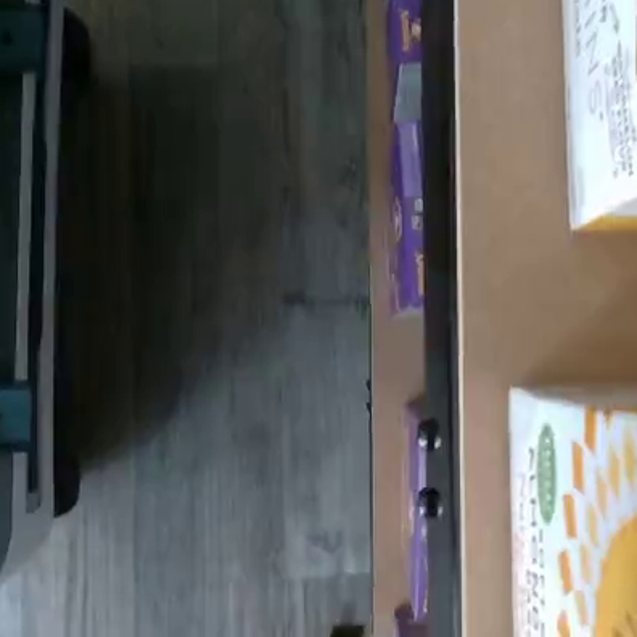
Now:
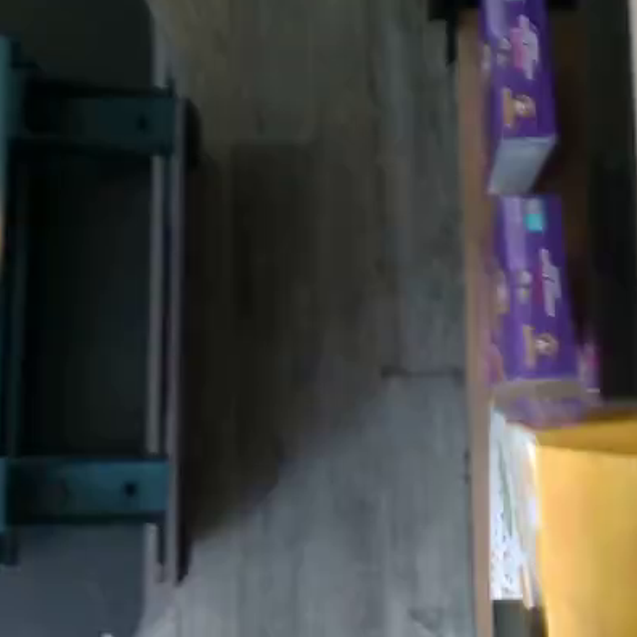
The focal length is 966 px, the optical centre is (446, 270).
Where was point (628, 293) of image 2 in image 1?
[448, 213]
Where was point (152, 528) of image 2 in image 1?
[20, 456]
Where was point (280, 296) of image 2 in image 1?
[180, 222]
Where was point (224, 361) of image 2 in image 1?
[121, 287]
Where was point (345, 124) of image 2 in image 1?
[249, 45]
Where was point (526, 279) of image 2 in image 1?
[420, 207]
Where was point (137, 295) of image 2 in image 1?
[6, 215]
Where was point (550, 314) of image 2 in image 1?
hidden
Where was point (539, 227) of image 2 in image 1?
hidden
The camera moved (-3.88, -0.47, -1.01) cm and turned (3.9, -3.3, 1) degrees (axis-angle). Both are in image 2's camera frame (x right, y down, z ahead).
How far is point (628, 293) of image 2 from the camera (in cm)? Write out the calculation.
Match in image 1: (448, 213)
Lens distortion: small
Corrected for the turn = (448, 213) rotated by (-3.9, 3.3, -1) degrees = (503, 278)
Shift in x = 503 - 628 = -125 px
Pixels from centre = 503 - 446 = 57 px
Depth = (focal length × move right - pixels from centre × move ahead) / shift = (966 × (-3.88) - 57 × (-1.01)) / (-125) = (-3748.08 - (-57.57)) / (-125) = -3690.51 / (-125) = 29.5 cm
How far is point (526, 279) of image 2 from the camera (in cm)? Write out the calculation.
Match in image 1: (420, 207)
Lens distortion: small
Corrected for the turn = (420, 207) rotated by (-3.9, 3.3, -1) degrees = (475, 273)
Shift in x = 475 - 526 = -51 px
Pixels from centre = 475 - 446 = 29 px
Depth = (focal length × move right - pixels from centre × move ahead) / shift = (966 × (-3.88) - 29 × (-1.01)) / (-51) = (-3748.08 - (-29.29)) / (-51) = -3718.79 / (-51) = 72.9 cm
